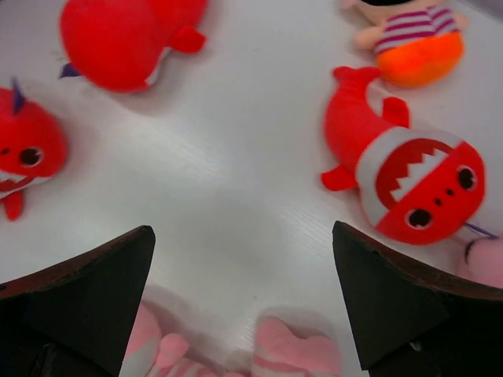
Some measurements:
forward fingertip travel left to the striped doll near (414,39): 25.6 centimetres.
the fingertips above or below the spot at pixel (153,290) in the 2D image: Above.
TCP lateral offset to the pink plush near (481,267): Right 22.7 centimetres.
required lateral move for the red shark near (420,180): Right.
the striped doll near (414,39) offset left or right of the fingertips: Right 18.1 centimetres.
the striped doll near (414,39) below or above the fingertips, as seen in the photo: Above.
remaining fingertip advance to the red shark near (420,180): 11.0 centimetres.
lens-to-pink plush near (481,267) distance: 29.9 centimetres.
